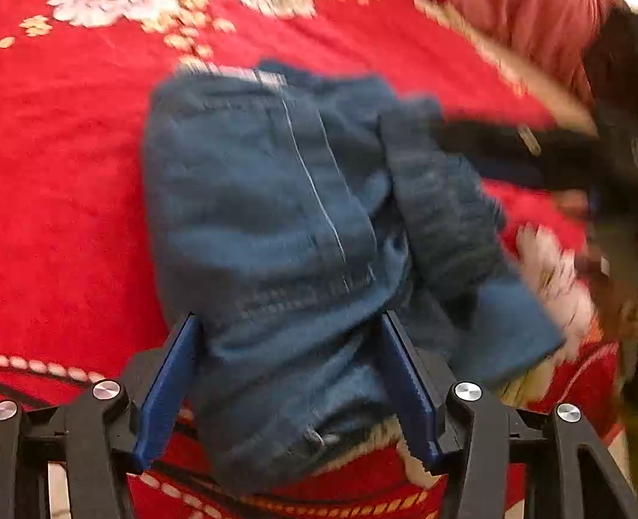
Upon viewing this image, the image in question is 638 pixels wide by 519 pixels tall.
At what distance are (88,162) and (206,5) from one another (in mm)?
237

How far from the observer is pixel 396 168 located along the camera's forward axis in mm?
148

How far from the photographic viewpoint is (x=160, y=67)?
0.22 metres

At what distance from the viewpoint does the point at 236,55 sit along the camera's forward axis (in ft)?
0.83

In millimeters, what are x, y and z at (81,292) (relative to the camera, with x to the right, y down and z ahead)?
(-97, 15, 128)

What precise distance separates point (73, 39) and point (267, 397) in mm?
308

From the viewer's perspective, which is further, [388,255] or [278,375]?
[388,255]

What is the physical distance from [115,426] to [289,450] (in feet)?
0.15

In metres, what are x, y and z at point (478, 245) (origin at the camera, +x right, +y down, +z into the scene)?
(0.062, -0.004, 0.134)

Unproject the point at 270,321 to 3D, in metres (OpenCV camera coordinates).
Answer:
(-0.014, 0.019, 0.108)

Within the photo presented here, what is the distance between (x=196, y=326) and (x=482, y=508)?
9.2cm

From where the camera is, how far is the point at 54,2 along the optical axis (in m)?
0.23

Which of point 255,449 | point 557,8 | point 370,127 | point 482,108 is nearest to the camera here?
point 255,449

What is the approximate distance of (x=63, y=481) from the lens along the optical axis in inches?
3.49

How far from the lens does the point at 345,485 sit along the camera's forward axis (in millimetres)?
126

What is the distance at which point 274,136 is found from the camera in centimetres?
14.5

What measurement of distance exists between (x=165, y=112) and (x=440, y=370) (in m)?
0.15

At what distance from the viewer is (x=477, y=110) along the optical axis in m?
0.34

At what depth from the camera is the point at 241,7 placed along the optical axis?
0.31m

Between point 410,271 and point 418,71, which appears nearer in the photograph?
point 410,271

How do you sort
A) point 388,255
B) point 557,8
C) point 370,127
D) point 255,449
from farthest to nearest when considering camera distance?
point 557,8 → point 370,127 → point 388,255 → point 255,449

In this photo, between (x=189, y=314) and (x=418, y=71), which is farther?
(x=418, y=71)

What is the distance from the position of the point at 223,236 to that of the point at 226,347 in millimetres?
38
